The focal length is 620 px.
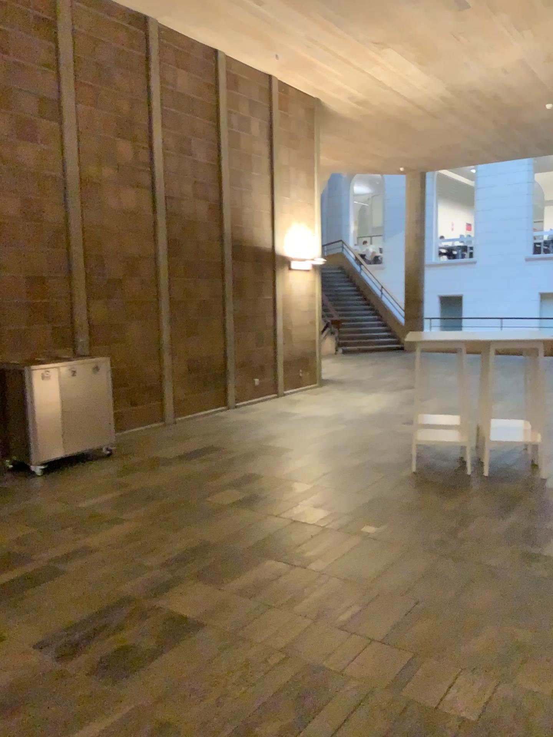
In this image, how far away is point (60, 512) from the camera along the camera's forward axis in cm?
450

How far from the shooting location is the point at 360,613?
3.02 metres

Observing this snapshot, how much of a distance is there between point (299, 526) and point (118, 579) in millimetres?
1262

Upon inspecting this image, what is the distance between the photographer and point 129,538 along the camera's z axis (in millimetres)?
4012

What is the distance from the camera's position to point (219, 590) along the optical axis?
130 inches

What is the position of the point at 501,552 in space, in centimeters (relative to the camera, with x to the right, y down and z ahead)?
(133, 111, 366)

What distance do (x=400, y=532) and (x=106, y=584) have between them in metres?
1.85

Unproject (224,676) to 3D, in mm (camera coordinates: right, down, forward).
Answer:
(-219, 1281, 2545)

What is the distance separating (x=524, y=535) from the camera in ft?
12.8

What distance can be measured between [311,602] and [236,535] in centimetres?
99

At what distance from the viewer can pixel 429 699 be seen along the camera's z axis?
2.38m

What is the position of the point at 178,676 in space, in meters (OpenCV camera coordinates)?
(-0.41, 1.29, 2.55)

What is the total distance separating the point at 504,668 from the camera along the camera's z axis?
256 cm

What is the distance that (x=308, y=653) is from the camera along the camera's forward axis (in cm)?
270

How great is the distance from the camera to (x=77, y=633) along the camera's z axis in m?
2.89
